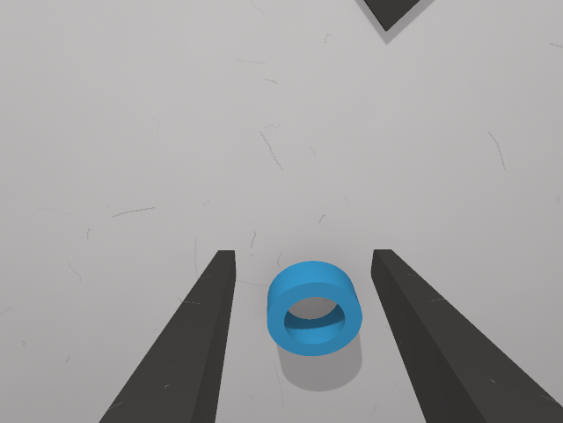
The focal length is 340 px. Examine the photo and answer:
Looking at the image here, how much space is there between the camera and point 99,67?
0.141 m

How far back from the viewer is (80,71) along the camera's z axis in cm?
14.2

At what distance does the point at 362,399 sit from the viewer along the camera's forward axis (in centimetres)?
23.1

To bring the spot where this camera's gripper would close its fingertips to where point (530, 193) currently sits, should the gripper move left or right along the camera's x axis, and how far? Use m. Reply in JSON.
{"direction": "right", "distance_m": 0.118}

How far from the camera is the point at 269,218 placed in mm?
172

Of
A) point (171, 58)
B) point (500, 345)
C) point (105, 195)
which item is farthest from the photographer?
point (500, 345)

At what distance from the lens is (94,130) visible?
0.152 m

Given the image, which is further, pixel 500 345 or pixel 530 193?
pixel 500 345

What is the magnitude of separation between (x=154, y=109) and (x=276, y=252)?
3.59 inches

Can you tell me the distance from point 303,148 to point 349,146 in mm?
21

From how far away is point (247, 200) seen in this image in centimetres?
16.8

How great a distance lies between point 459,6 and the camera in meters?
0.134

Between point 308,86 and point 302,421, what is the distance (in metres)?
0.224

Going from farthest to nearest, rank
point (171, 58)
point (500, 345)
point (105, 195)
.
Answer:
1. point (500, 345)
2. point (105, 195)
3. point (171, 58)

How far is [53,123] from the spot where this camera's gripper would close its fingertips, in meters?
0.130

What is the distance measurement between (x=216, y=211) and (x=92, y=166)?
0.061m

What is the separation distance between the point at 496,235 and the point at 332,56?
126mm

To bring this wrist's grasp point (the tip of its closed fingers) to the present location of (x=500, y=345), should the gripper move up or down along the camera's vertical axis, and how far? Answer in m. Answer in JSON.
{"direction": "down", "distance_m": 0.069}

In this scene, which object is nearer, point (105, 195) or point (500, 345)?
point (105, 195)

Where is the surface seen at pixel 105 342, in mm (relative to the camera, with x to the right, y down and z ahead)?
(-107, 79, 205)

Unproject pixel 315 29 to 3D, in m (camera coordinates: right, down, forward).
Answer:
(0.014, -0.074, 0.137)

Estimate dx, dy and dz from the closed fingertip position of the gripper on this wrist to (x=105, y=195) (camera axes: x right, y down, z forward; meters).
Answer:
(-0.093, -0.023, 0.063)

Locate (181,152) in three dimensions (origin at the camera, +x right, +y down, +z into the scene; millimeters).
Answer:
(-46, -27, 157)

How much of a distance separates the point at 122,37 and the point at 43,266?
0.415ft

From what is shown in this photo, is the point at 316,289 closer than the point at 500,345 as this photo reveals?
Yes

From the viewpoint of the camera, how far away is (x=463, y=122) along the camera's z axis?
154 millimetres

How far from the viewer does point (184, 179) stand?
16.2 centimetres
